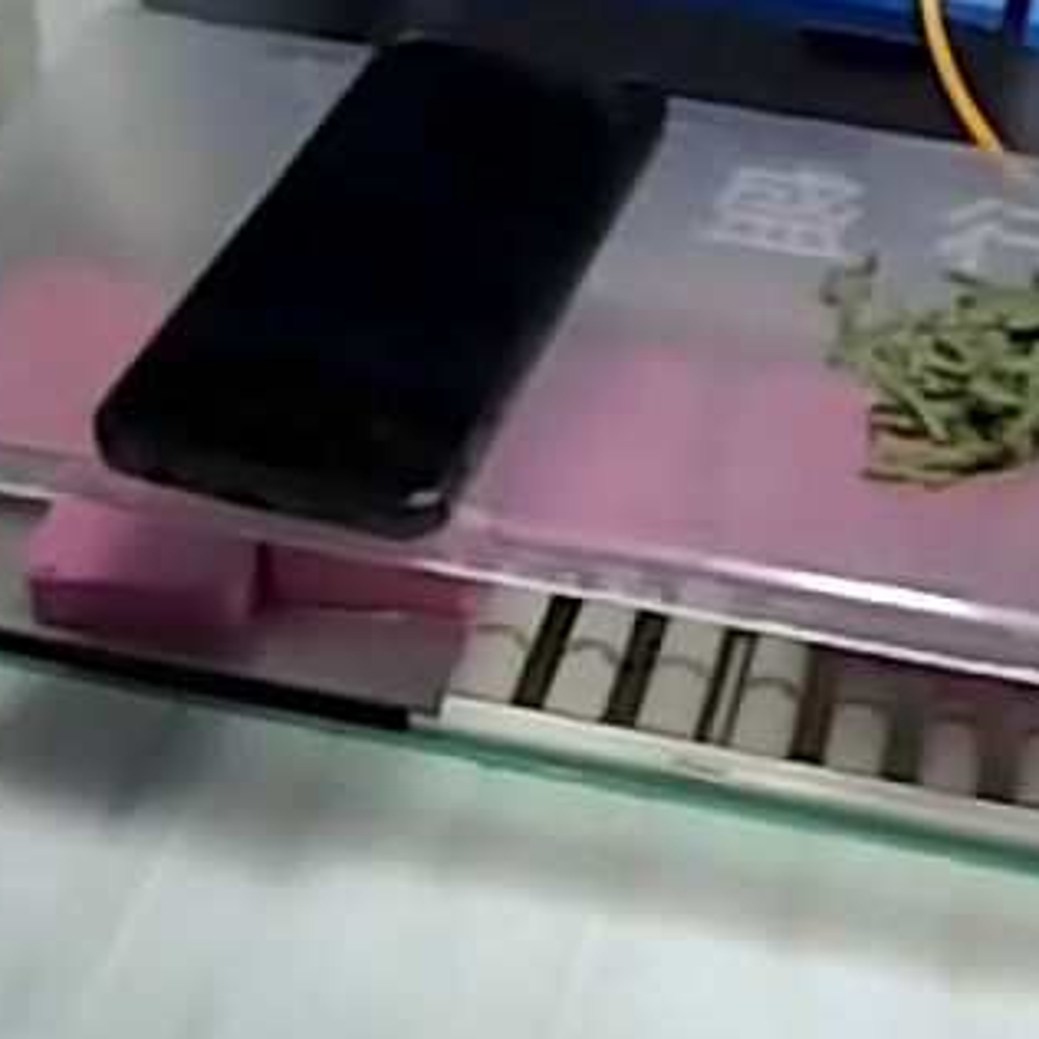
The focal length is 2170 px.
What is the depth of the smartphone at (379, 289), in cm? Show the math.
Edges: (501, 56), (243, 507)
Physical size parallel to the image plane ≈ 12.0 cm
Apparent size = sqrt((501 - 243)^2 + (507 - 56)^2) = 520 px
Distance from the camera = focal length * physical size / apparent size = 2170 * 12.0 / 520 = 50.1 cm
